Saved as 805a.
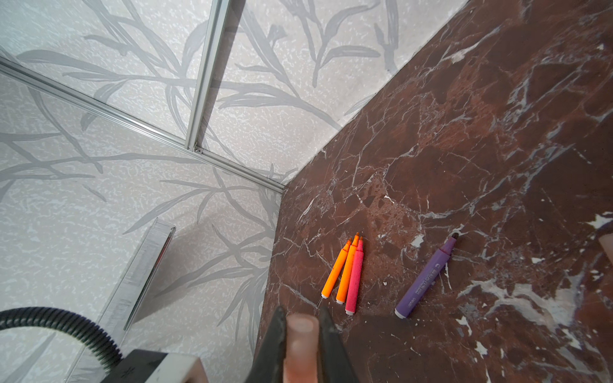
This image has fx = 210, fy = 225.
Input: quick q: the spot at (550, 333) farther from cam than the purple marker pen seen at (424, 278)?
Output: No.
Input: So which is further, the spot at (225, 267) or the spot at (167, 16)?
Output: The spot at (225, 267).
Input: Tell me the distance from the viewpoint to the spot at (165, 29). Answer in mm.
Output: 516 millimetres.
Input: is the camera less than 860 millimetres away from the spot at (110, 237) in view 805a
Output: Yes.
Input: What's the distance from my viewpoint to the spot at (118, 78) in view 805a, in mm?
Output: 634 millimetres.
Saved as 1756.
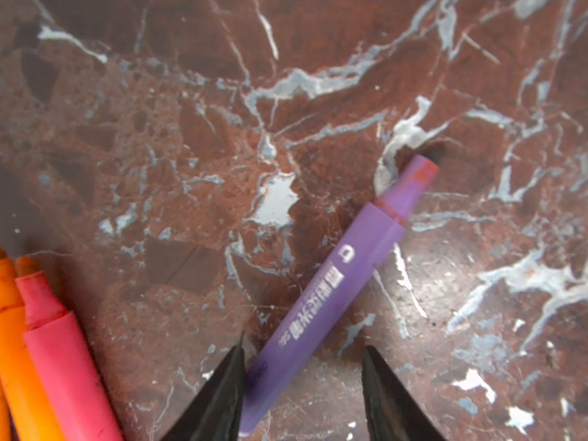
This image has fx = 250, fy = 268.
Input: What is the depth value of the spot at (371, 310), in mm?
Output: 95 millimetres.
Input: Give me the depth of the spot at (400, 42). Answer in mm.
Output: 78 millimetres.
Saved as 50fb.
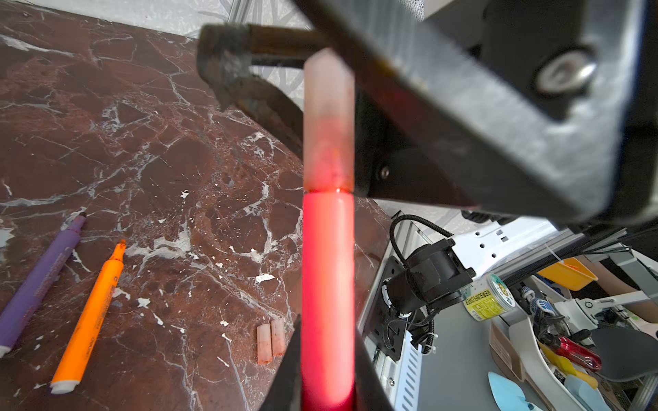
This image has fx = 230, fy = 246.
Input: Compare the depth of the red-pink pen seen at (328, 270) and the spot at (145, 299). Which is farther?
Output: The spot at (145, 299).
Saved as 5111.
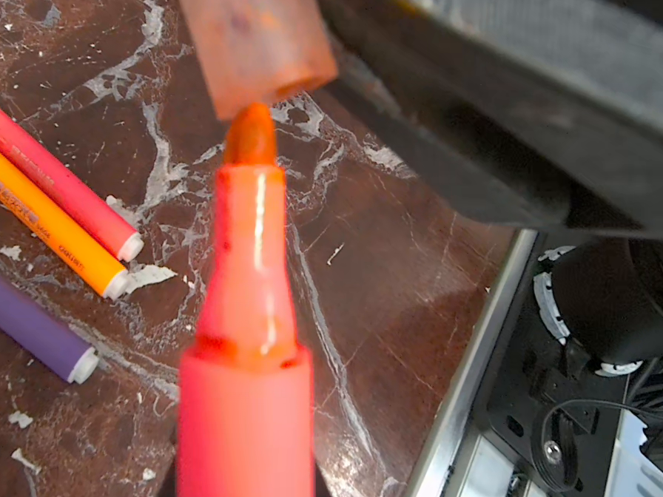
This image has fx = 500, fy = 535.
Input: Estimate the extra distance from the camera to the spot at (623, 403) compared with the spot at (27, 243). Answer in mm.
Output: 100 millimetres.
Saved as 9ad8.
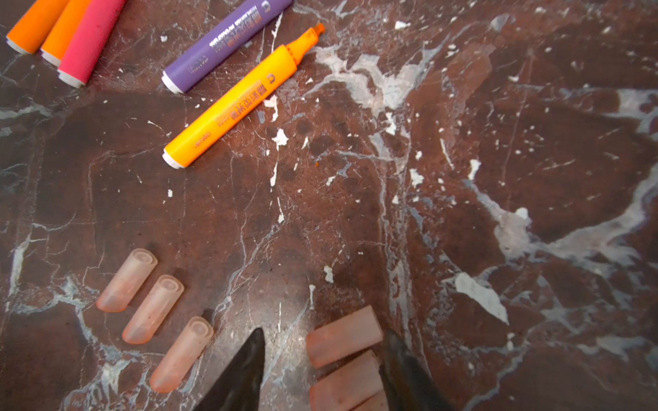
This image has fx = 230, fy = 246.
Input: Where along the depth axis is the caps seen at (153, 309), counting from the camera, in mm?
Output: 133 millimetres.
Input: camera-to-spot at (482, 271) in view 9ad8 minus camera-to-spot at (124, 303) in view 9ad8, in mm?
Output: -32 millimetres.
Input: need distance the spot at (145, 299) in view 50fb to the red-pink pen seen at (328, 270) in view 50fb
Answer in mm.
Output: 266 millimetres.
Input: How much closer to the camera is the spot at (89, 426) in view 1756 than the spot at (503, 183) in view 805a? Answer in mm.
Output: 129 millimetres.
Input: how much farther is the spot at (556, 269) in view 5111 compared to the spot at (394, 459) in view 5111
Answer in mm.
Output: 55 millimetres.
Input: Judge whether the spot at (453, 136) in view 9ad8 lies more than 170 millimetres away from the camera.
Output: No.
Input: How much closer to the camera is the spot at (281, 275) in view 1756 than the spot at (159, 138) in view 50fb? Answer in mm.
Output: 262 millimetres.
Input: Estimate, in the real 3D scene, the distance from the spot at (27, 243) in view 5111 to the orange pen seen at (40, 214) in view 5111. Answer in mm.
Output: 16 millimetres.
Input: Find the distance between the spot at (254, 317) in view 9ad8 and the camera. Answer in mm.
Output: 133 millimetres.
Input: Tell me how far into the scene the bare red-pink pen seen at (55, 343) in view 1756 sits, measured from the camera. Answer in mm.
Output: 105 millimetres.
